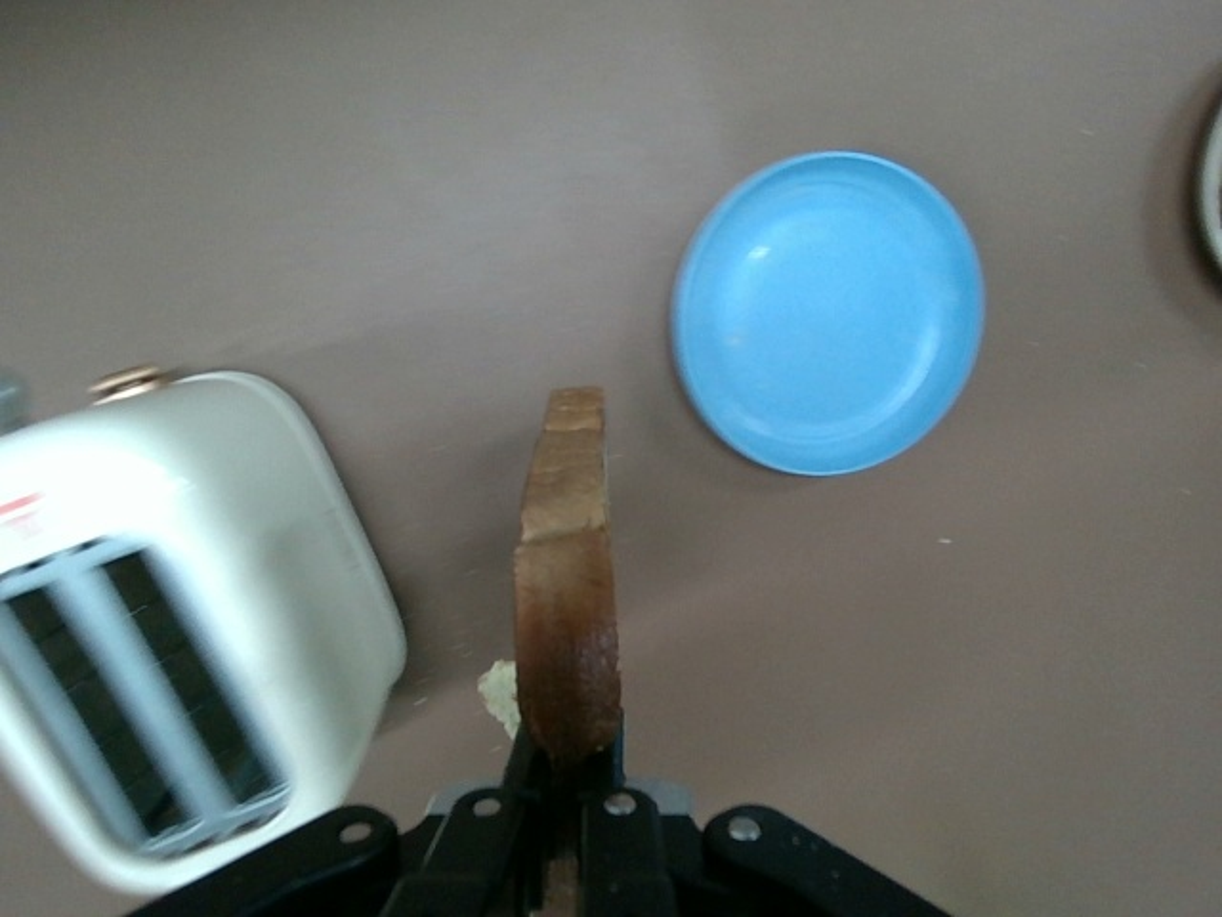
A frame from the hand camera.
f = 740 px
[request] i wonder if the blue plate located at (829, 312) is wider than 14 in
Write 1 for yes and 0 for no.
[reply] 0
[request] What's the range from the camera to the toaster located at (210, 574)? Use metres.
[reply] I'd say 0.309 m.
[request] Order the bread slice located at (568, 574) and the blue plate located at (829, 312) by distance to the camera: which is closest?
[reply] The bread slice.
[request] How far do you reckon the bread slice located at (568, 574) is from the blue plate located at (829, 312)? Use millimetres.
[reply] They're about 386 mm apart.
